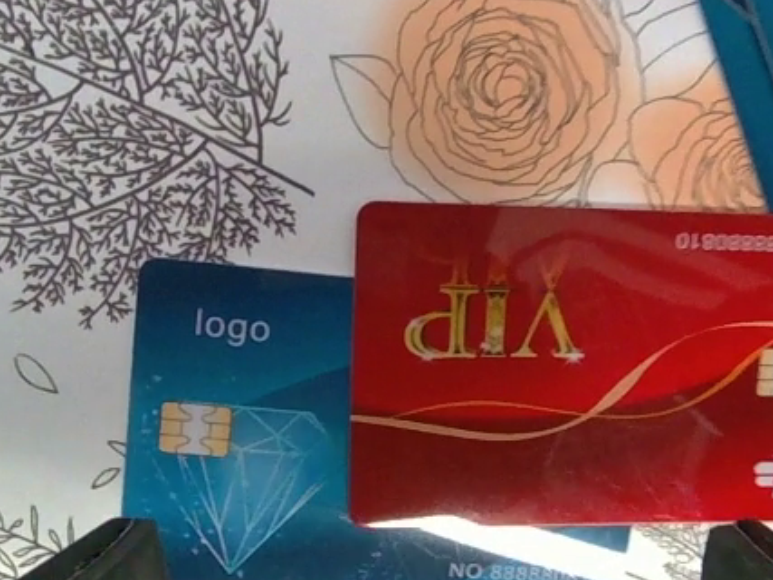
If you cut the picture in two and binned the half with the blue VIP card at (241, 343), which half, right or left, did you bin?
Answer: left
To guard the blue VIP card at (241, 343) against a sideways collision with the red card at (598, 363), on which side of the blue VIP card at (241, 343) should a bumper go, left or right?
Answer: right
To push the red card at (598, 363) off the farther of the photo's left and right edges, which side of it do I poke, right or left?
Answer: right
